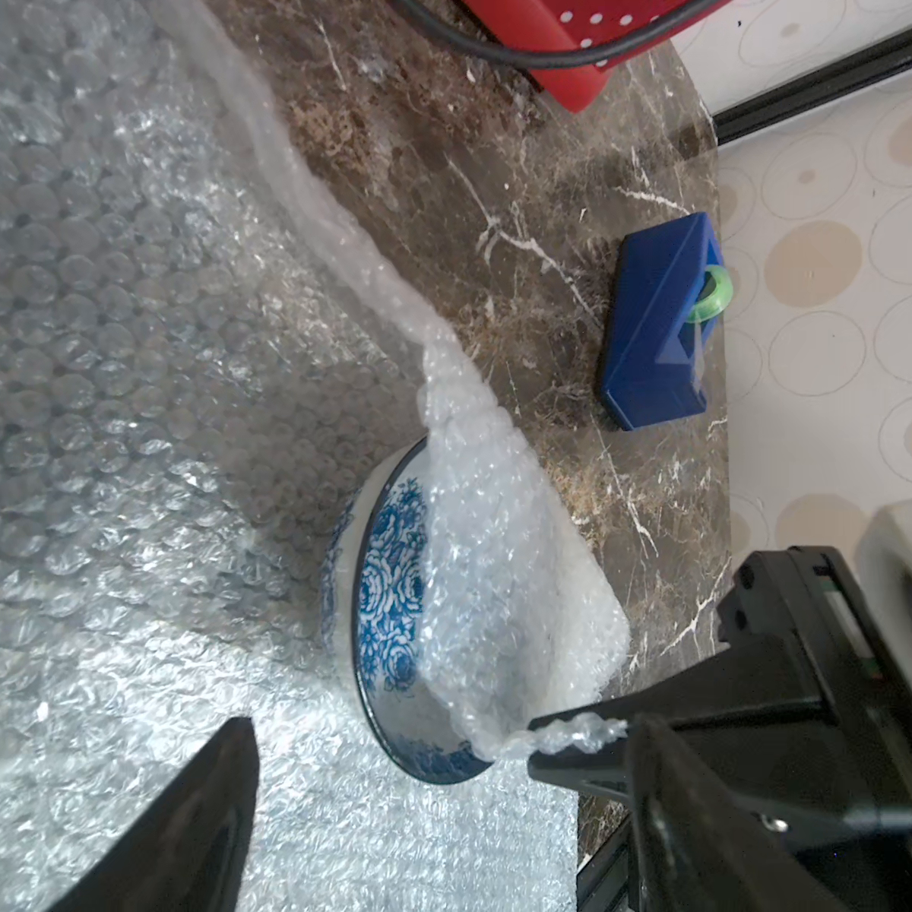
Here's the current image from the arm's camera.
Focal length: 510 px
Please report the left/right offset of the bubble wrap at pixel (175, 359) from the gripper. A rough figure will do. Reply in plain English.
About 84 millimeters to the left, I think.
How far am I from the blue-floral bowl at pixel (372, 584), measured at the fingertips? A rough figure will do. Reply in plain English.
56 millimeters, roughly.
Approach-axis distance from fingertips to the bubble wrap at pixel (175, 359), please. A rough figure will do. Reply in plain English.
Around 96 millimeters to go.
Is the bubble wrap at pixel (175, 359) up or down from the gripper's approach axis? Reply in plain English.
Move the gripper up.
